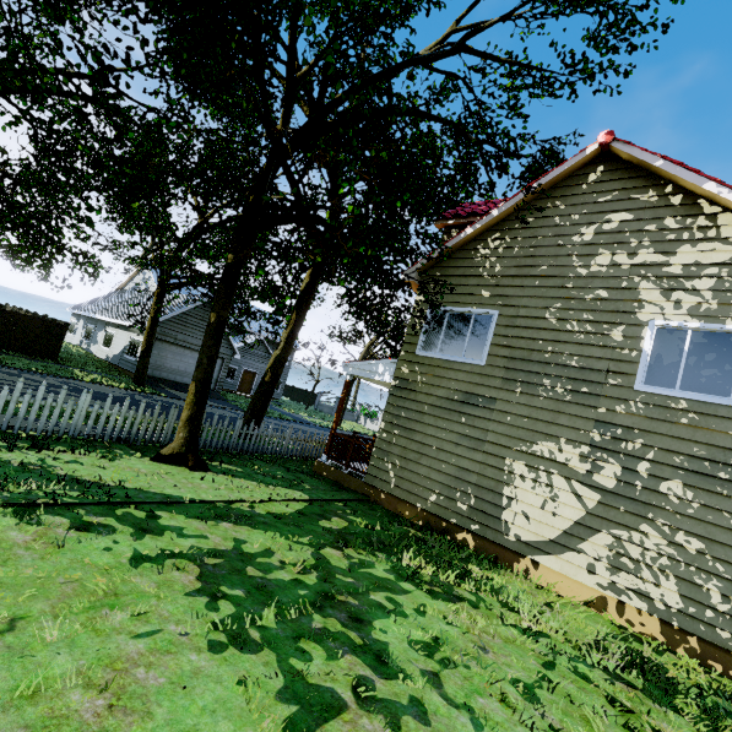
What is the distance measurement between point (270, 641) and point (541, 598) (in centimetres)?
506

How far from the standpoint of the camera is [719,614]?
19.9ft

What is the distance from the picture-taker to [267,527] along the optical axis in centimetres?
650

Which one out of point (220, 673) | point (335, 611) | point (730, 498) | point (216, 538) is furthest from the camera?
point (730, 498)

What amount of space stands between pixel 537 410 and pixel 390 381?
3994 millimetres

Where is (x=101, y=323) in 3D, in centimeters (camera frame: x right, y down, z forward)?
(-2046, -327, 3017)

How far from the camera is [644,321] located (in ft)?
25.2

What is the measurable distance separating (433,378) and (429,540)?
3.93m

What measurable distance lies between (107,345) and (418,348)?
26.8 m

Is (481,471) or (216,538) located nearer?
(216,538)

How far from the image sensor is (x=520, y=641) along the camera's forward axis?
5125 mm

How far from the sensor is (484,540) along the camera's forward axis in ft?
27.7

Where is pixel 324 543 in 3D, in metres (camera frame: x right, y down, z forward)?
(-0.70, 2.98, 6.52)

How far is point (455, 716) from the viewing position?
3443 mm

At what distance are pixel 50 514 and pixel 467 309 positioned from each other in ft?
29.5

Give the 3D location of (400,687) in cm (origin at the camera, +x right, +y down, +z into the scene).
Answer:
(32, 299, 361)

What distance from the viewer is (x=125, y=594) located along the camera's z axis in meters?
3.79

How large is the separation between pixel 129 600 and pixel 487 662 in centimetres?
388

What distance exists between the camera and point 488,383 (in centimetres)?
925

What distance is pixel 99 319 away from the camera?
3056cm

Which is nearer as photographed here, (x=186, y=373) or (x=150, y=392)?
(x=150, y=392)

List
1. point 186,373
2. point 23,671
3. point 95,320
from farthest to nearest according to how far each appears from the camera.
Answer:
point 95,320, point 186,373, point 23,671

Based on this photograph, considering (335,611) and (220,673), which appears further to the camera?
(335,611)
